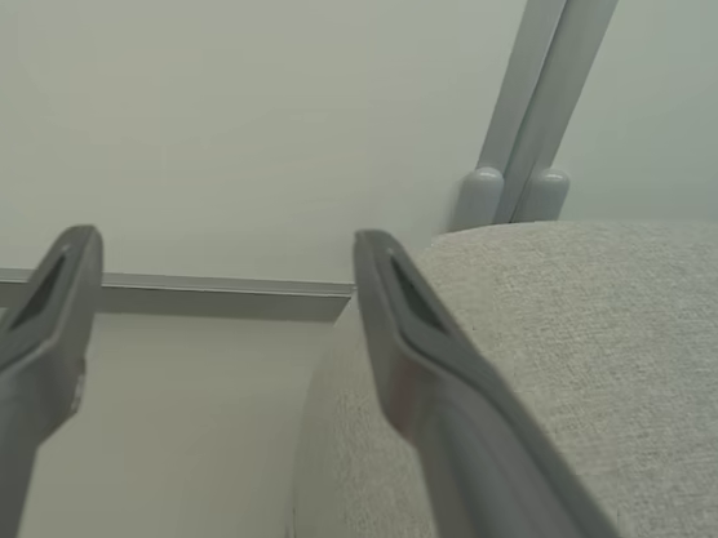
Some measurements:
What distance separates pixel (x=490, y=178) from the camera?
Roughly 66.3 centimeters.
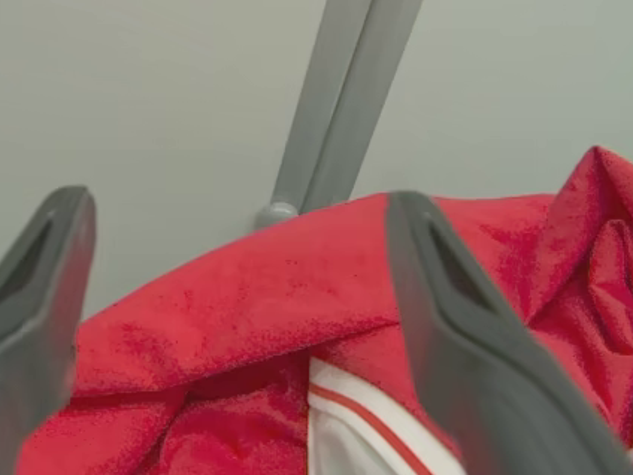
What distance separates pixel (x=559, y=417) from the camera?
Roughly 7.6 centimeters.
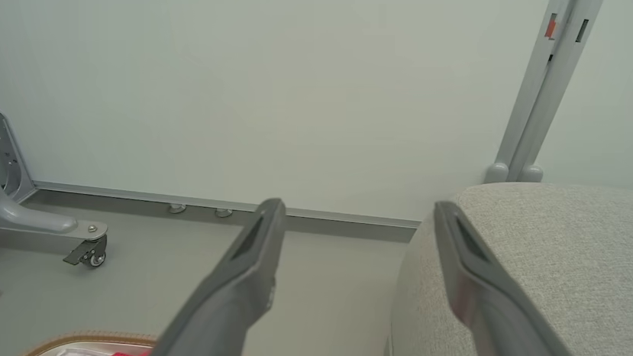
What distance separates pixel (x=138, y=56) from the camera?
Roughly 66.3 centimeters.
